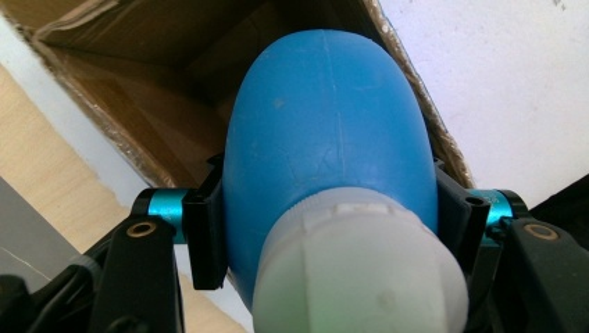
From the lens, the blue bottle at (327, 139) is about 75 mm away.
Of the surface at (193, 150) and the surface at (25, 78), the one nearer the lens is the surface at (193, 150).
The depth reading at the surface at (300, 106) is 79 mm.
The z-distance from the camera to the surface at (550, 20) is 258 mm.
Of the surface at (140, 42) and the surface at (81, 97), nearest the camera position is the surface at (81, 97).
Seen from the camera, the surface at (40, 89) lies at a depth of 257 mm.
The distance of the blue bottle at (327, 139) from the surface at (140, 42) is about 115 mm.
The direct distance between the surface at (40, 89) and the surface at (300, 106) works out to 287 mm.
